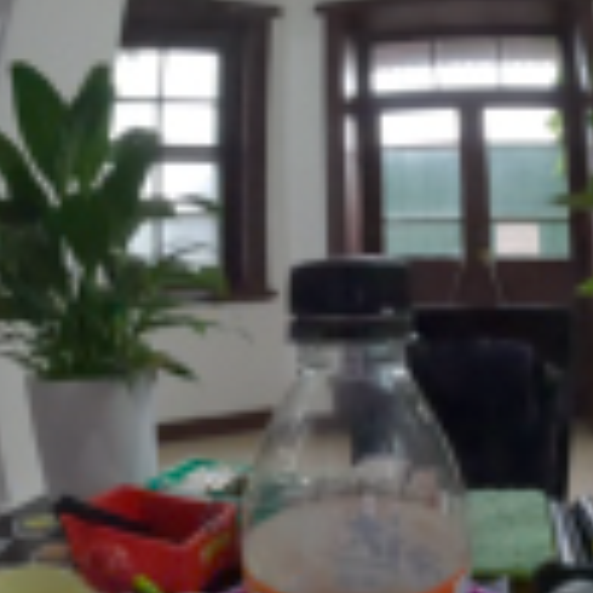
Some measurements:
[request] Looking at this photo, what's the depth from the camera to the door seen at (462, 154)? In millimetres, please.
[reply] 3403 millimetres
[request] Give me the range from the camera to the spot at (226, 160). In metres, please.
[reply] 3.564 metres
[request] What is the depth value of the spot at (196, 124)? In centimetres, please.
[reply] 351.4 centimetres
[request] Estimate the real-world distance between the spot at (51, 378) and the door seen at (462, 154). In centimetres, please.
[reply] 334.4 centimetres
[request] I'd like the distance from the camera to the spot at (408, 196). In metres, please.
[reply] 3.576 metres
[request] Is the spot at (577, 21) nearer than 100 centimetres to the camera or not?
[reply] nope
